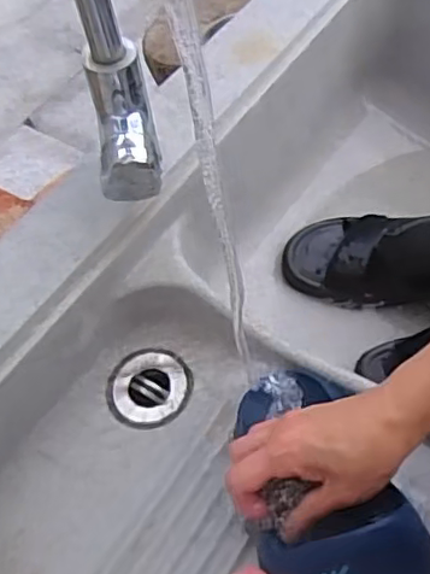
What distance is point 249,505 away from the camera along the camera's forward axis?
0.437m

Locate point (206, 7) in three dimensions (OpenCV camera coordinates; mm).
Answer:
(-13, -420, 1000)

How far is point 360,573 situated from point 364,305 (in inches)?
12.77

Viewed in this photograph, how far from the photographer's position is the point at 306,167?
75.8 centimetres

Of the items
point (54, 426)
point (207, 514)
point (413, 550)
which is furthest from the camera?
point (54, 426)

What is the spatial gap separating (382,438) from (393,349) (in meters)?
0.254

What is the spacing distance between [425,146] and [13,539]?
1.858 ft

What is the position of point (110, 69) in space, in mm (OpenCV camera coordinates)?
(-73, -152, 472)

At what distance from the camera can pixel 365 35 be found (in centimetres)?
71.6

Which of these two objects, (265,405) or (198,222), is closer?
(265,405)

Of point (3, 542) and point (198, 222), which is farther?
point (198, 222)

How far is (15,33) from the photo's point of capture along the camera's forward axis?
1796mm

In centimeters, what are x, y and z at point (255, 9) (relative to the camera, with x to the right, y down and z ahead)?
(4.1, -27.8, 66.2)

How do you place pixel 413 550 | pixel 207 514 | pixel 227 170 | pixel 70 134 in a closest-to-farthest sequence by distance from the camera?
pixel 413 550, pixel 207 514, pixel 227 170, pixel 70 134

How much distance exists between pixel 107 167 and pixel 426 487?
1.015ft

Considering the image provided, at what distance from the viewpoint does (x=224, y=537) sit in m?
0.483

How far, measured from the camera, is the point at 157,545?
1.607ft

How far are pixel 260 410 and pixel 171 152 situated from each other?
8.67 inches

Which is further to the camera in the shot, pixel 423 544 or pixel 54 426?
pixel 54 426

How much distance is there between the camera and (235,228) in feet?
2.251

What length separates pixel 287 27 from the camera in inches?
25.46

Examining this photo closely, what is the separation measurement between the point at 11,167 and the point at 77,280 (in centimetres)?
113.4

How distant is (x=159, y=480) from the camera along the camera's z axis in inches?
20.34
